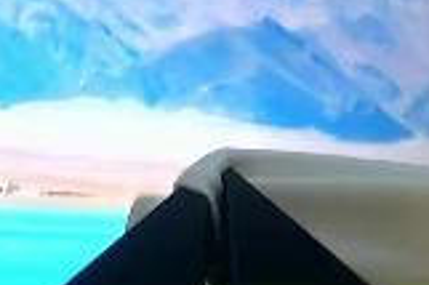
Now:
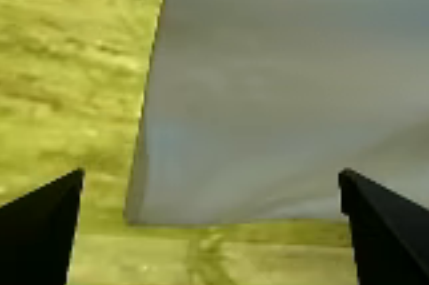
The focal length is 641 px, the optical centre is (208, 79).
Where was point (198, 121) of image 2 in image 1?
out of view
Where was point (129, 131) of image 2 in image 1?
out of view
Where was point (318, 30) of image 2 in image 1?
out of view
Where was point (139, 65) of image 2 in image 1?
out of view
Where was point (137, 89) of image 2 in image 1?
out of view
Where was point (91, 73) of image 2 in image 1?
out of view
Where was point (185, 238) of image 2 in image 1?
out of view
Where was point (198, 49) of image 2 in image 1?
out of view
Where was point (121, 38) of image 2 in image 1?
out of view
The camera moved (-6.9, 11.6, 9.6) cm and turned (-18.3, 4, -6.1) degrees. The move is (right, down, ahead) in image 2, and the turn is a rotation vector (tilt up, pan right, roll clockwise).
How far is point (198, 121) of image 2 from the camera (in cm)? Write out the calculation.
Match in image 1: out of view, so can't triangulate
Depth by eye ≈ 31.0 cm
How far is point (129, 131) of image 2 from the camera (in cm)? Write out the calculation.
Match in image 1: out of view, so can't triangulate
Depth by eye ≈ 29.9 cm
